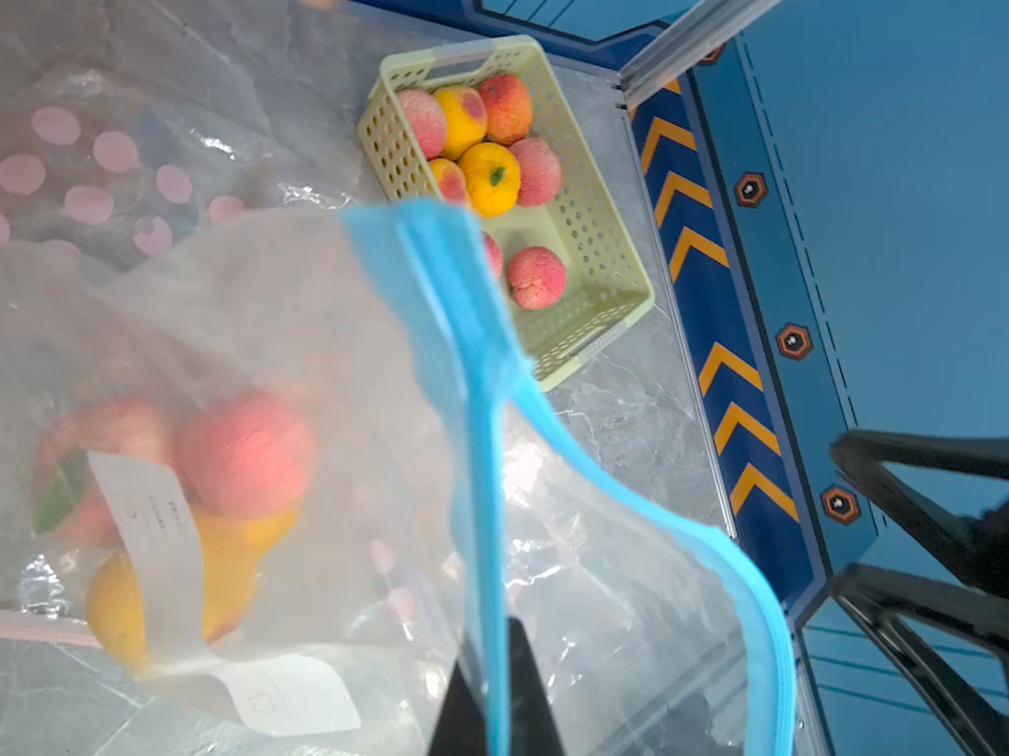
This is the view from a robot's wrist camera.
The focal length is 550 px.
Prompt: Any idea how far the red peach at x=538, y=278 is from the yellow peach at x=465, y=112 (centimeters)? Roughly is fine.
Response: 16 centimeters

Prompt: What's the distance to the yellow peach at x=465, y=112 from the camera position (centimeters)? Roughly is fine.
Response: 53 centimeters

